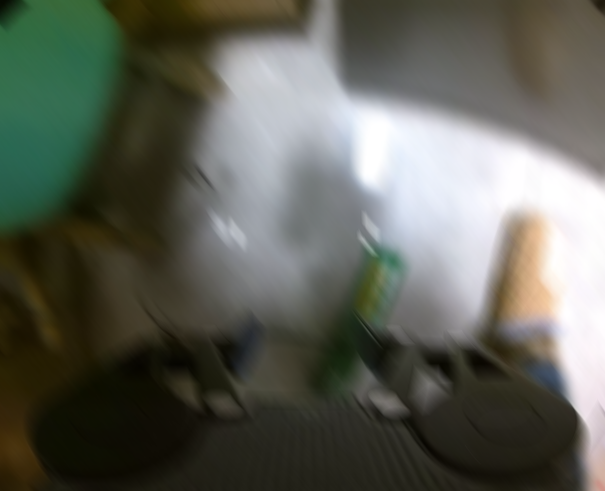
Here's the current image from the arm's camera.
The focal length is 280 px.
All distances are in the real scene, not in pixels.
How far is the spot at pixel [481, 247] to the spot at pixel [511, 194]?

8.1 centimetres

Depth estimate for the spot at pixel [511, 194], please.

27.5 centimetres

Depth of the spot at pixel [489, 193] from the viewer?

28.0 centimetres

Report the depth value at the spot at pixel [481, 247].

28.7 centimetres

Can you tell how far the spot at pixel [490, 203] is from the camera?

28.1 centimetres

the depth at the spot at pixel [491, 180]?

27.8 centimetres

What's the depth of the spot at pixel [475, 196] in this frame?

28.4 centimetres

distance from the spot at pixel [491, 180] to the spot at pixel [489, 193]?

1.6 centimetres

